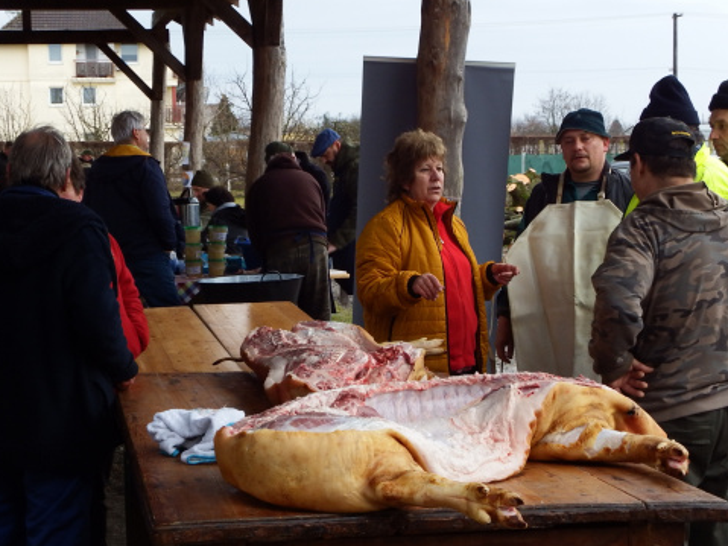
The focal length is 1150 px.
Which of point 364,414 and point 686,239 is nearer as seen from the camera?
point 364,414

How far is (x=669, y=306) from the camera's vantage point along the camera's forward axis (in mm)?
3262

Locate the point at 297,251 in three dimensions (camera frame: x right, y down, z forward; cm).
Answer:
(-48, -15, 827)

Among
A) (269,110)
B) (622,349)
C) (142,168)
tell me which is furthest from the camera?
(269,110)

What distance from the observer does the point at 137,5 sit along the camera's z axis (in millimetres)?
17406

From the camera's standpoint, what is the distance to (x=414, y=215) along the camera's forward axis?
4.49m

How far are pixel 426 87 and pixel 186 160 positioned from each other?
1006 centimetres

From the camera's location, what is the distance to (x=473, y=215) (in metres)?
6.14

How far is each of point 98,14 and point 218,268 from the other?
43964 mm

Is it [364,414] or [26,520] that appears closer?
[364,414]

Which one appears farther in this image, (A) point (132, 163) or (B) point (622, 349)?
(A) point (132, 163)

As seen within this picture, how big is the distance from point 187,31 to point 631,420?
14.9 metres

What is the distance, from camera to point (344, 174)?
9.98m

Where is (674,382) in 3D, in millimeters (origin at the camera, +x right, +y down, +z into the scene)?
(895, 316, 3303)

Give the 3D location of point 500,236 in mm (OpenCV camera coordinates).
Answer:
(727, -194, 6092)

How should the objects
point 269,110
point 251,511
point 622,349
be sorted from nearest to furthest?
1. point 251,511
2. point 622,349
3. point 269,110

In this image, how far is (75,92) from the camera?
72063 mm

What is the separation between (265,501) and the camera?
225 centimetres

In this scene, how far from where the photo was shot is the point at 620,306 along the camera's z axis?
10.3 ft

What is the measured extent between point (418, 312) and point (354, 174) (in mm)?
5559

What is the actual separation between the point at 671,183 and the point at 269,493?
170cm

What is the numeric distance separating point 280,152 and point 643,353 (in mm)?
5616

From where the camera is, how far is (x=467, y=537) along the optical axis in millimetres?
2306
